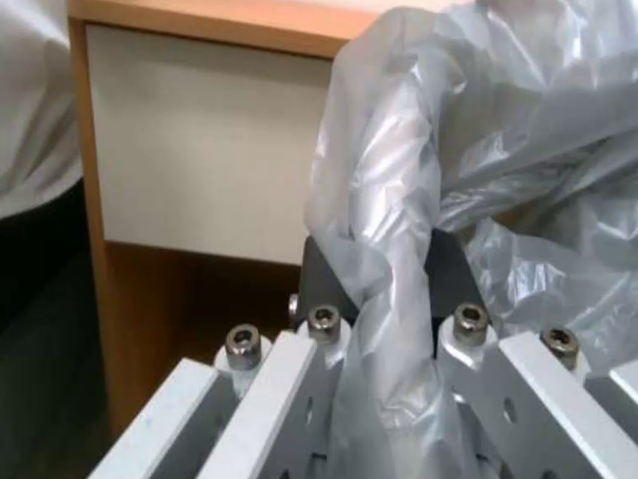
pixel (x=198, y=27) depth value = 30 centimetres
depth of pixel (x=337, y=329) = 10 centimetres
estimated depth of pixel (x=115, y=297) = 42 centimetres
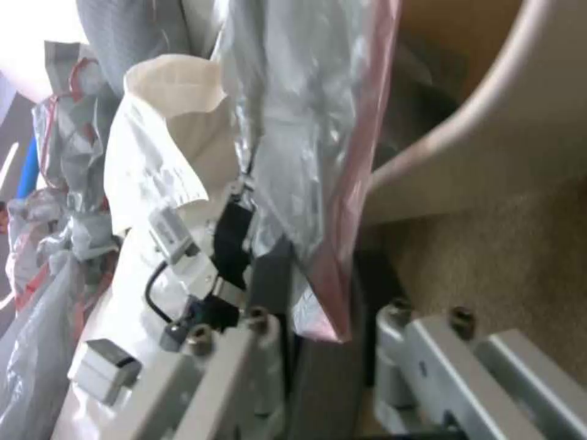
pixel (x=134, y=211) depth value = 45 centimetres
depth of pixel (x=440, y=255) = 64 centimetres
estimated depth of pixel (x=226, y=145) = 47 centimetres
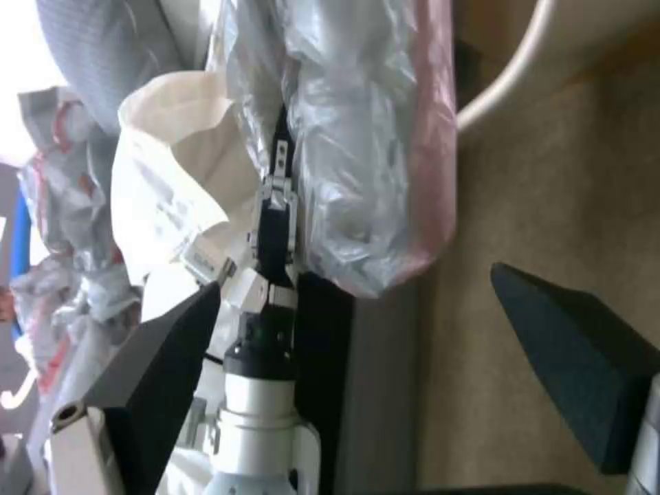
pixel (x=529, y=450) depth value = 54 centimetres
depth of pixel (x=468, y=234) = 69 centimetres
estimated depth of pixel (x=630, y=196) = 47 centimetres
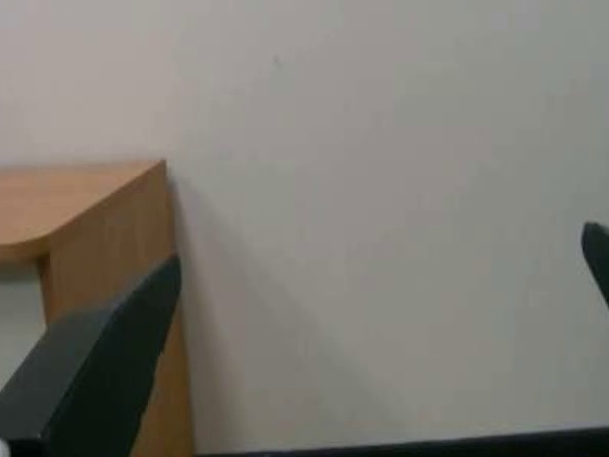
pixel (x=358, y=181) depth value = 77 centimetres
depth of pixel (x=494, y=116) = 73 centimetres
estimated depth of pixel (x=82, y=396) = 9 centimetres
